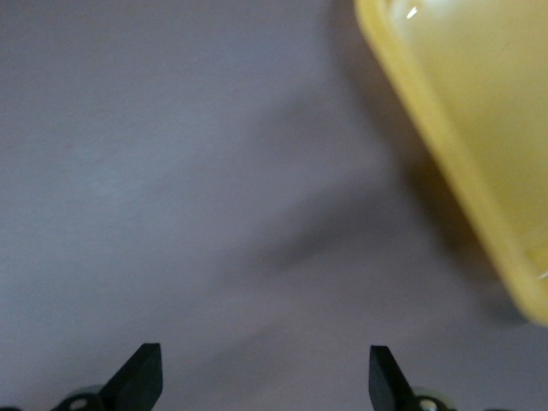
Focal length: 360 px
shift to point the jaws at the yellow tray at (x=457, y=185) ... right by 10.6 cm / up by 7.7 cm
forward reach from the gripper tips to the yellow tray at (x=457, y=185) ... 5.0 cm
